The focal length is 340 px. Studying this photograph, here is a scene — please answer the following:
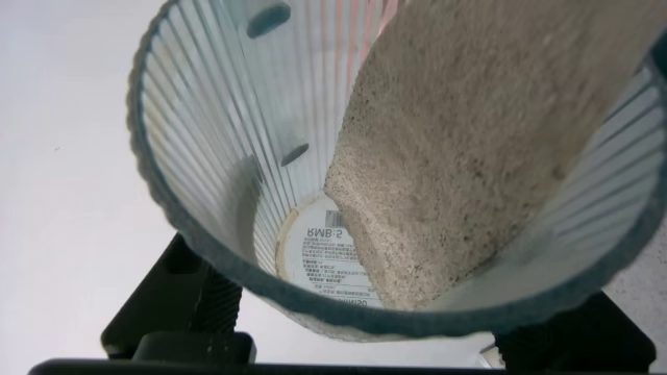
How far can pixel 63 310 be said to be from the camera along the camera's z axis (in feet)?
1.177

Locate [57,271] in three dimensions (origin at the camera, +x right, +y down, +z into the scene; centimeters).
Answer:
(-28.5, 9.0, 35.3)

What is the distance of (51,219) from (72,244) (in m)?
0.033

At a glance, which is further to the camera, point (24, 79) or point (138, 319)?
point (24, 79)

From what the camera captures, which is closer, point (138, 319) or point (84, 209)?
point (138, 319)

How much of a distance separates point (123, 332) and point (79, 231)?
14.01 inches

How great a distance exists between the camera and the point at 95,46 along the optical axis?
33.3 centimetres

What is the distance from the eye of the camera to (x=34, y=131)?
0.339 meters

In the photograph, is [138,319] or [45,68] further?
[45,68]

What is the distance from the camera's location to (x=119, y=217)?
13.80 inches

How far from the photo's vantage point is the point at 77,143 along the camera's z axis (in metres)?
0.341

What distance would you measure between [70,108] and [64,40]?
0.068m

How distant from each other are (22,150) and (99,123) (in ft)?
0.275

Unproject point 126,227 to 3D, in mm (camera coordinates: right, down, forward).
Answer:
(-211, 44, 352)

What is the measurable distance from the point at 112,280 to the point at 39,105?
0.637 feet

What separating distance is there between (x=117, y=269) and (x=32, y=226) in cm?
9.6

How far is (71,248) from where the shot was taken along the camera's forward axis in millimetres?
351

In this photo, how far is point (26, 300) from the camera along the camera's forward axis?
1.168ft

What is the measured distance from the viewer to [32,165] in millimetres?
342

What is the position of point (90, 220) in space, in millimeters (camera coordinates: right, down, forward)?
(-248, 36, 349)

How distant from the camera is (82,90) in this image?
33.6 cm
